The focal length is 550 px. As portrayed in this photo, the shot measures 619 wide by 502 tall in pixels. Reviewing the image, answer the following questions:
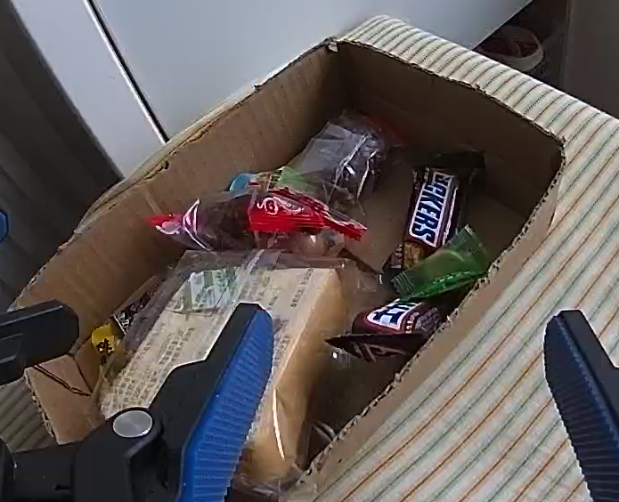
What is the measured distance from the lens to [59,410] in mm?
233

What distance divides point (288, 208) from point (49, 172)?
0.819 ft

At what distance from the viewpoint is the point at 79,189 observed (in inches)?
17.19

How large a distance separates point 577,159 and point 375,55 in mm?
131

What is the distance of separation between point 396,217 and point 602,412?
0.22 meters

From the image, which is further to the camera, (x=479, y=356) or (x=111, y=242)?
(x=111, y=242)

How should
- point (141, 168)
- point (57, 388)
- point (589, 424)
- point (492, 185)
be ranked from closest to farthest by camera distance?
point (589, 424), point (57, 388), point (492, 185), point (141, 168)

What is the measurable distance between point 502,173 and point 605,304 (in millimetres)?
86

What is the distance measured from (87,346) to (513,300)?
22.9 centimetres

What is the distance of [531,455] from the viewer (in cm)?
21.8

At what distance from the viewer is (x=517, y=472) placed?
0.710ft

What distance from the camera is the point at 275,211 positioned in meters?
0.26

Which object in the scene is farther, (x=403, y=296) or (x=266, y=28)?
(x=266, y=28)

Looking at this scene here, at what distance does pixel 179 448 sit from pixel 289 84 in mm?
245

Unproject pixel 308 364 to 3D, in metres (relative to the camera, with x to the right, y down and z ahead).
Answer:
(-0.001, 0.046, 0.222)

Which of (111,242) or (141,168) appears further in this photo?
(141,168)

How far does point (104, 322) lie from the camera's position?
0.29 meters

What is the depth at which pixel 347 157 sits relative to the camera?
0.29m

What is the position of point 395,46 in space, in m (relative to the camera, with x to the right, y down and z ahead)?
(0.059, -0.147, 0.373)

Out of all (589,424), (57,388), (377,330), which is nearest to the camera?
(589,424)

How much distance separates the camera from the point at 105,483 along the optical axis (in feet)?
0.23

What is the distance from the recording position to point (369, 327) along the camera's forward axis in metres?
0.21

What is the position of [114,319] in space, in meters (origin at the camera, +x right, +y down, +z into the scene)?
(-0.107, 0.039, 0.287)
